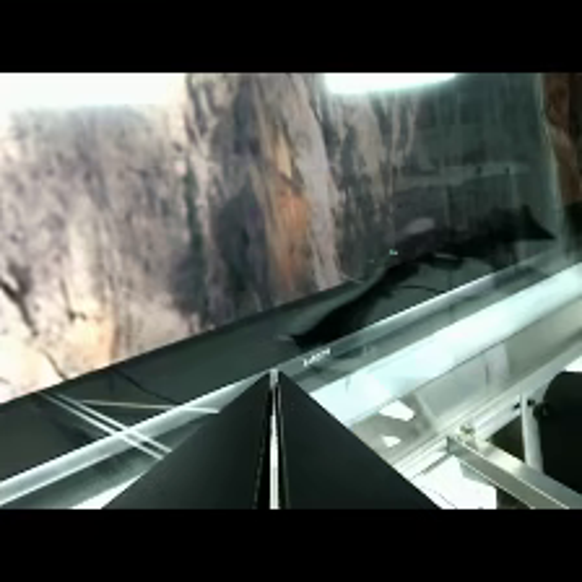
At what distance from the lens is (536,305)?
66.9 cm

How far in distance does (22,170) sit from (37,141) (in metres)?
0.02

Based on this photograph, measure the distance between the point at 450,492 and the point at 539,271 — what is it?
265mm

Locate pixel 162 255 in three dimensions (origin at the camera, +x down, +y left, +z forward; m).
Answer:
(-0.029, 0.069, 0.399)

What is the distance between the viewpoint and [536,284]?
2.201 feet

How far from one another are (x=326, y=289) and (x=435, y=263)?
140 millimetres

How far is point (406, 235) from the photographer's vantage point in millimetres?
544

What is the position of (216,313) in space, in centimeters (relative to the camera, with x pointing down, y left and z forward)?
(0.8, 3.7, 42.8)

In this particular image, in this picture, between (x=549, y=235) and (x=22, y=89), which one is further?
(x=549, y=235)

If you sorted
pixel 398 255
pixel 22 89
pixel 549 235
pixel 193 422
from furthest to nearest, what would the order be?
pixel 549 235
pixel 398 255
pixel 193 422
pixel 22 89

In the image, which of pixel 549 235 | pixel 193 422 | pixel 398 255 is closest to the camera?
pixel 193 422

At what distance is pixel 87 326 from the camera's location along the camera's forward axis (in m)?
0.37

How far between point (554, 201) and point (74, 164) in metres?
0.55

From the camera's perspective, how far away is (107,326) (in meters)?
0.38

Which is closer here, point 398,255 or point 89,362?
point 89,362

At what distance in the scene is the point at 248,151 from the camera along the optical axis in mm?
432

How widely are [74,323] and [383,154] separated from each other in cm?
28.8

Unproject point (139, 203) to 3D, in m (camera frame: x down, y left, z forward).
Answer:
(-0.060, 0.082, 0.386)

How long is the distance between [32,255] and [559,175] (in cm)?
58.3

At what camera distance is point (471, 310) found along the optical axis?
603mm

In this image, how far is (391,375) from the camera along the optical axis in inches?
20.65

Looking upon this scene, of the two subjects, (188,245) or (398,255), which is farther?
(398,255)

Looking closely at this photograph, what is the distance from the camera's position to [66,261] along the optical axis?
36.2 cm
